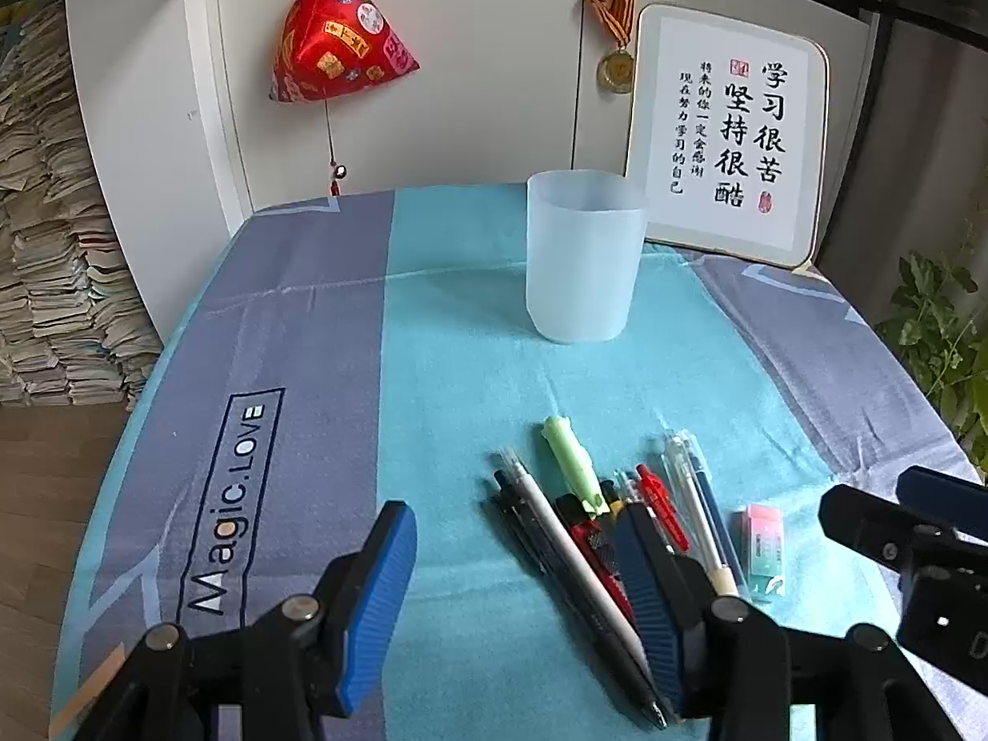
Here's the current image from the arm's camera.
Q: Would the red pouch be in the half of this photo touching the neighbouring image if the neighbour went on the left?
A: yes
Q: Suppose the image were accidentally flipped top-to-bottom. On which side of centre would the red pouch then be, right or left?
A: left
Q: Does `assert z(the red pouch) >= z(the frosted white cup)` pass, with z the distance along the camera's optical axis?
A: yes
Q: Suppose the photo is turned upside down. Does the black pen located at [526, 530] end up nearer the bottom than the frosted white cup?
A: no
